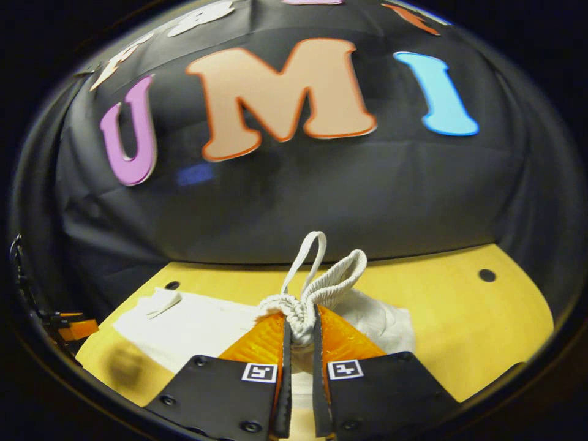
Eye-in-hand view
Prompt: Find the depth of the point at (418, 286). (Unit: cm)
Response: Around 33.8 centimetres.

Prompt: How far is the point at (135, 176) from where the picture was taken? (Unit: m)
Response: The depth is 0.370 metres.

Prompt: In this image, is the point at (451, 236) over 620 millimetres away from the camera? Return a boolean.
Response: False

